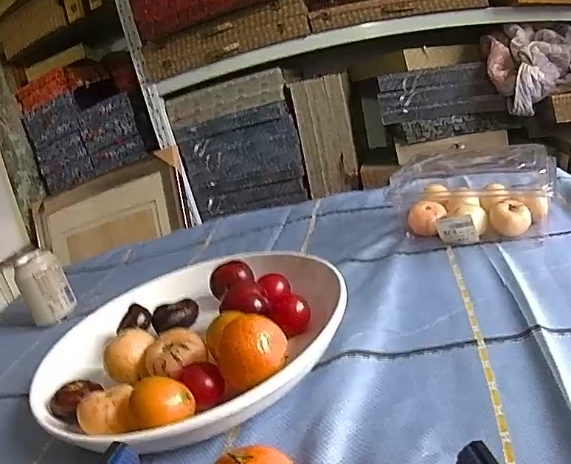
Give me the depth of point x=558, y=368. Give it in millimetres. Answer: 223 millimetres.
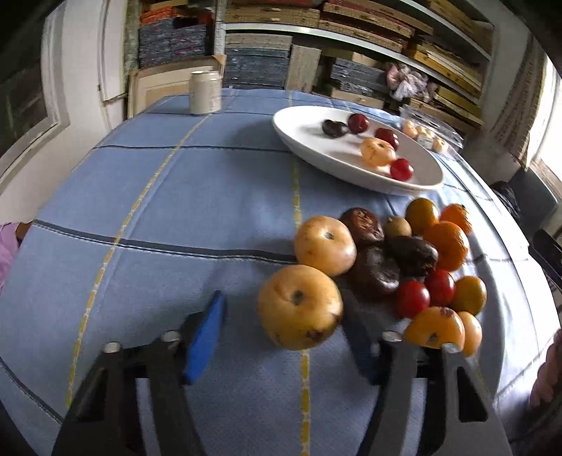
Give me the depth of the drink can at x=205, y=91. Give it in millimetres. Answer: 307 millimetres.
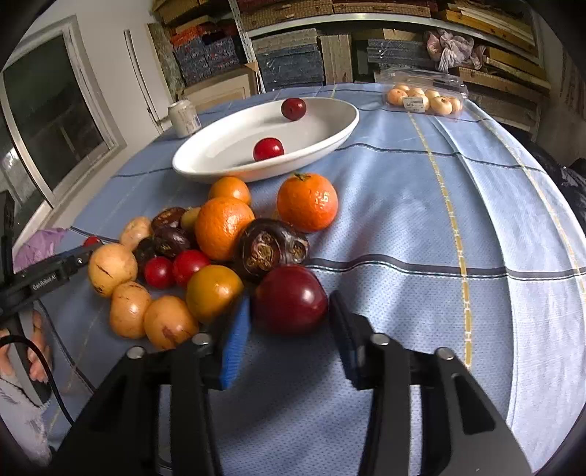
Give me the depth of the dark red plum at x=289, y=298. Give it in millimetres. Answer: 104 millimetres.
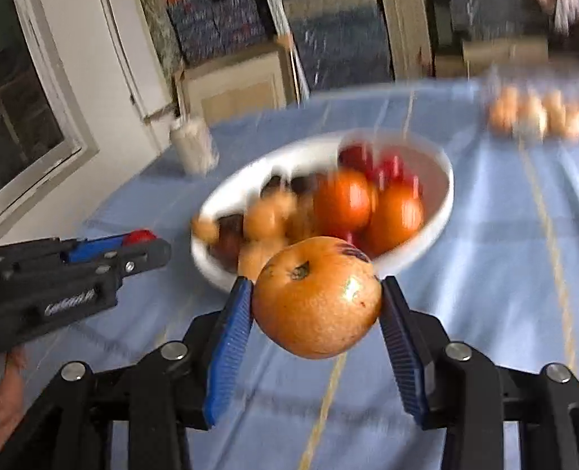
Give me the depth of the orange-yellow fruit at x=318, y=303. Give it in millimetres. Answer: 106 millimetres.
